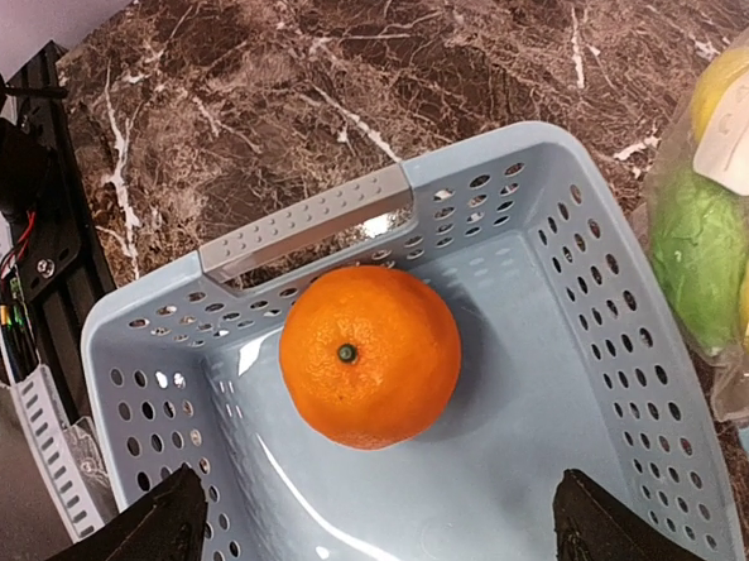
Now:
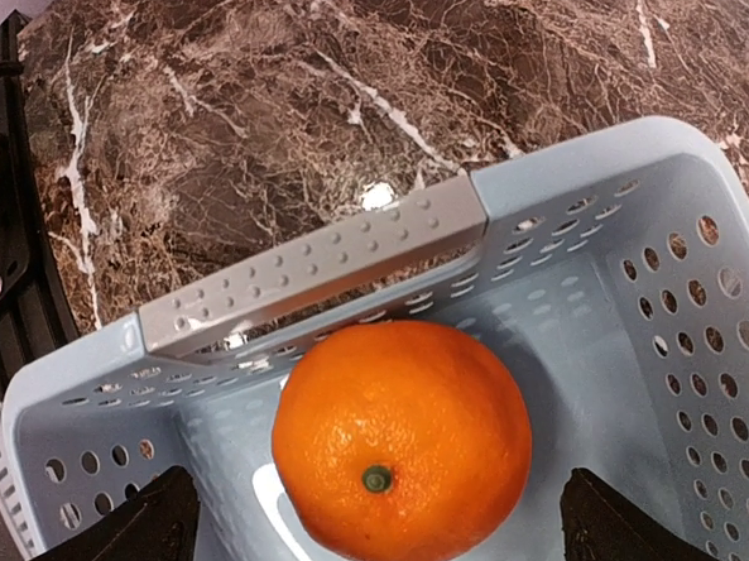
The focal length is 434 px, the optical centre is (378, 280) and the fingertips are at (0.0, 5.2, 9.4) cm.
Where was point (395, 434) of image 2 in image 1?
[358, 322]
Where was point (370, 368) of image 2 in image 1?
[343, 285]
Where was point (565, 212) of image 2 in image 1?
[469, 186]
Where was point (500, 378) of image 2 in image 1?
[436, 301]
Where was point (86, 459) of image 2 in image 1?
[137, 375]
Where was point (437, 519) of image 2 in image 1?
[386, 383]
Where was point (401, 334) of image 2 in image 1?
[366, 269]
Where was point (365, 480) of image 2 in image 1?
[339, 353]
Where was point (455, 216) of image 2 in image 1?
[391, 185]
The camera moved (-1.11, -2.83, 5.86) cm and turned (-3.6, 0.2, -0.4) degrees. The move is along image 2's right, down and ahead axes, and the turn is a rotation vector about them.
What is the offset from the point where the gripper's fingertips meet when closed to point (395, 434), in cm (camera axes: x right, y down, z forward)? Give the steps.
In image 1: (358, 322)
Lens distortion: small
Corrected for the turn = (358, 322) rotated by (3.6, -0.2, 0.4) degrees = (356, 294)
Disparity in y = 294 − 434 = -140 px
Pixels from centre = 294 − 280 = 14 px
Depth = (focal length × move down − pixels from centre × move ahead) ÷ disparity = (434 × (-2.83) − 14 × 5.86) ÷ (-140) = (-1228.22 − 82.04) ÷ (-140) = -1310.26 ÷ (-140) = 9.4 cm
Right of the camera ≈ 0.4 cm
Down from the camera ≈ 3.5 cm
From the fingertips = (right, down, depth) − fingertips = (0.4, 3.5, 9.4) − (0.0, 5.2, 9.4) = (0.4, -1.7, 0.0) cm
Would the fingertips close on that exact spot? maybe
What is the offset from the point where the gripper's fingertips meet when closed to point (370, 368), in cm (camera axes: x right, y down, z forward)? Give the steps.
In image 1: (343, 285)
Lens distortion: small
Corrected for the turn = (343, 285) rotated by (3.6, -0.2, 0.4) degrees = (341, 257)
Disparity in y = 257 − 368 = -111 px
Pixels from centre = 257 − 280 = -23 px
Depth = (focal length × move down − pixels from centre × move ahead) ÷ disparity = (434 × (-2.83) − (-23) × 5.86) ÷ (-111) = (-1228.22 − (-134.78)) ÷ (-111) = -1093.44 ÷ (-111) = 9.9 cm
Right of the camera = (x − centre x) × depth ÷ focal length = (370 − 378) × 9.9 ÷ 434 = -0.2 cm
Down from the camera = (y − centre y) × depth ÷ focal length = (368 − 280) × 9.9 ÷ 434 = 2.0 cm
From the fingertips = (right, down, depth) − fingertips = (-0.2, 2.0, 9.9) − (0.0, 5.2, 9.4) = (-0.2, -3.2, 0.5) cm
Would the fingertips close on that exact spot? no
